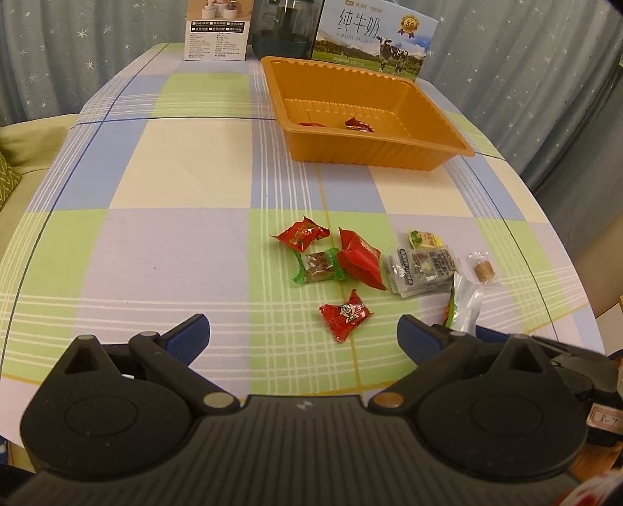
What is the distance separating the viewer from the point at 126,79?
0.403 meters

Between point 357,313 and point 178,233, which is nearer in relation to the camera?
point 357,313

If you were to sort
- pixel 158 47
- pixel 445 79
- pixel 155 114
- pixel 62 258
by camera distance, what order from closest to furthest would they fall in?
1. pixel 62 258
2. pixel 155 114
3. pixel 158 47
4. pixel 445 79

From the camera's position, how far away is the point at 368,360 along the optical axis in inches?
8.23

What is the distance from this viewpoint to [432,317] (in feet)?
0.799

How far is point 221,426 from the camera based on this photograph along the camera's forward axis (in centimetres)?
5.0

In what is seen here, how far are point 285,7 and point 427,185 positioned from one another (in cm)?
44.7

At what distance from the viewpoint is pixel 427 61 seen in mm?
717

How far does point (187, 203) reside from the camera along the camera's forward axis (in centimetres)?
26.5

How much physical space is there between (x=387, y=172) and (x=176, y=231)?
0.267 meters

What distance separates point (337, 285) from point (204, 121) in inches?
11.11

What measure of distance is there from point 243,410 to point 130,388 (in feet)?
0.097

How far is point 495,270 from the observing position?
0.981 ft

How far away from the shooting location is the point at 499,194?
41.0 centimetres

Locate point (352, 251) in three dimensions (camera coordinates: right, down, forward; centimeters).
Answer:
(3.8, 0.3, 22.4)

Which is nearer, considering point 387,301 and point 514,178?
point 387,301

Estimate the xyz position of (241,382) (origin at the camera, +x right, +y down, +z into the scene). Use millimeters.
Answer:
(-43, 93, 181)

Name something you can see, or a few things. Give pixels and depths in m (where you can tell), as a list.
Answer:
- clear-wrapped brown sweet [483, 269]
- green-ended candy [317, 267]: 0.235 m
- milk carton box [373, 39]: 0.512 m
- larger red pack [359, 258]: 0.222 m
- grey pack [422, 265]: 0.251 m
- green sofa [23, 164]
